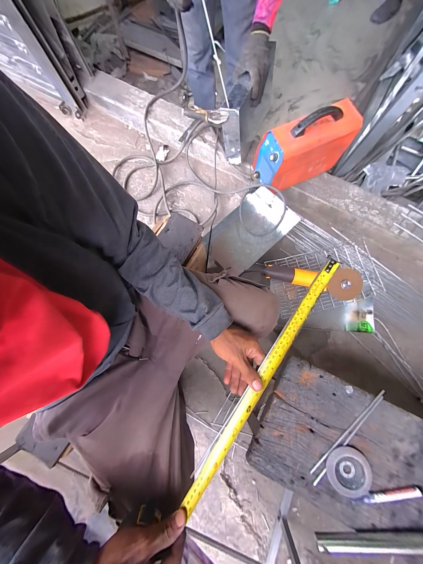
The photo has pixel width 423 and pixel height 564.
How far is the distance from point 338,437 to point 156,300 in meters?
0.47

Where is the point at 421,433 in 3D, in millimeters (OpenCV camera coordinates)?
(426, 306, 360)

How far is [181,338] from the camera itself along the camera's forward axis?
0.38m

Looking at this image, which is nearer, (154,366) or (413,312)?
(154,366)

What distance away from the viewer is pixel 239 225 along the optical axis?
0.78 meters

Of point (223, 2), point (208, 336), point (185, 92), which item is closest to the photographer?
point (208, 336)

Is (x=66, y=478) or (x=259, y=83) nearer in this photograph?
(x=66, y=478)

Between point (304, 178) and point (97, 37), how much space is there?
7.335 ft

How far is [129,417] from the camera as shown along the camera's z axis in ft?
1.13

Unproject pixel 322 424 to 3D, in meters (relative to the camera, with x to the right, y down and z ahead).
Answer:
(0.236, 0.303, 0.377)

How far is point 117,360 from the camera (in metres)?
0.40

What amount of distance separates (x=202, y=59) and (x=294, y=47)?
1.32 meters

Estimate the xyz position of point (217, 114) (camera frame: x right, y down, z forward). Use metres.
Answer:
(0.021, -0.616, 0.655)

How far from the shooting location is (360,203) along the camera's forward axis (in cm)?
77.9

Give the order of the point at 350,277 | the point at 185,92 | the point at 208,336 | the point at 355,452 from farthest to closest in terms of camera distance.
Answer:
the point at 185,92 → the point at 350,277 → the point at 355,452 → the point at 208,336

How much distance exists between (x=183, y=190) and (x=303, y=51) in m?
1.82

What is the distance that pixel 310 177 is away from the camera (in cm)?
78.2

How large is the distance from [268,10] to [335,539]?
135.0cm

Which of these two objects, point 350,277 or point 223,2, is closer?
point 350,277

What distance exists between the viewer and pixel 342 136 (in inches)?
24.68

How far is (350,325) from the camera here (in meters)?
0.69

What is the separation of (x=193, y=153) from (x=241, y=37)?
0.50 metres

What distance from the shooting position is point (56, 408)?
1.127 ft
